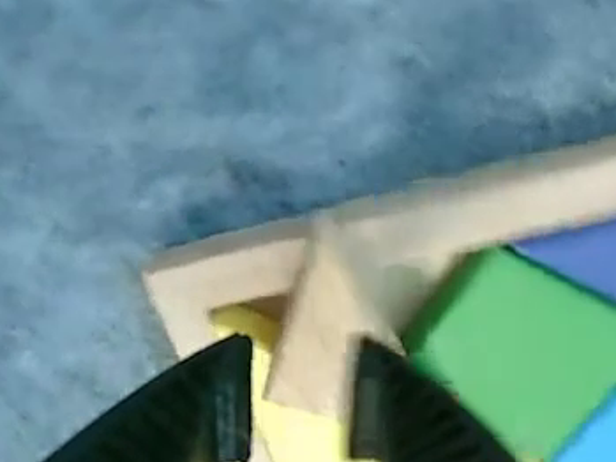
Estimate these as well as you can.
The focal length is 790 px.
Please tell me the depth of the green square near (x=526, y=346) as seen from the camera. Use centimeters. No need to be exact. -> Estimated at 14 centimeters.
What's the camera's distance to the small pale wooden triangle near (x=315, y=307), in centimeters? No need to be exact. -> About 14 centimeters.
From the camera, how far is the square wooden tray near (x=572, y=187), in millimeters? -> Approximately 126 millimeters.
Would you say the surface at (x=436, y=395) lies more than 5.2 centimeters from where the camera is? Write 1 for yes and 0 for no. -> 1
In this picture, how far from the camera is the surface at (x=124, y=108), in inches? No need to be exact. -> 5 inches or so.
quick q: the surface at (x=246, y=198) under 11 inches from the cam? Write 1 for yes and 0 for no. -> 1
